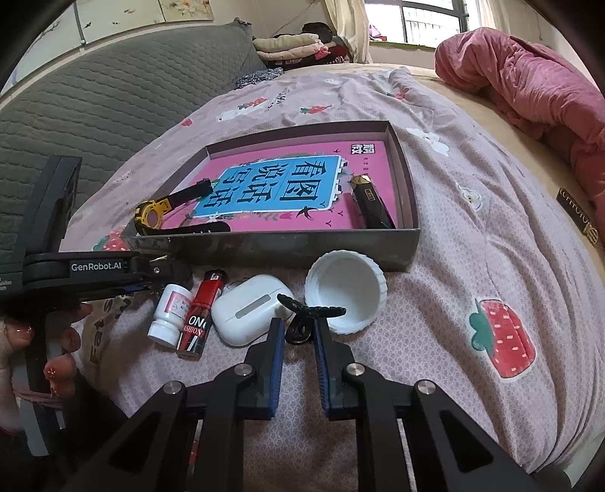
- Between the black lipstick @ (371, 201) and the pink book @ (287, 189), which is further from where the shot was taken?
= pink book
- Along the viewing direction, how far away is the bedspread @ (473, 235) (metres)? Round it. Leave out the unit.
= 0.16
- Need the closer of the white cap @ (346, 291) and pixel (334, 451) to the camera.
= pixel (334, 451)
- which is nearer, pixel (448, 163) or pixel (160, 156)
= pixel (448, 163)
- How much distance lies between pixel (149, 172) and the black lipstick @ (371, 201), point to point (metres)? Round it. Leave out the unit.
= 0.49
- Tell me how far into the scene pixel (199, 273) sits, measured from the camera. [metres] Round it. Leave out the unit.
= 0.20
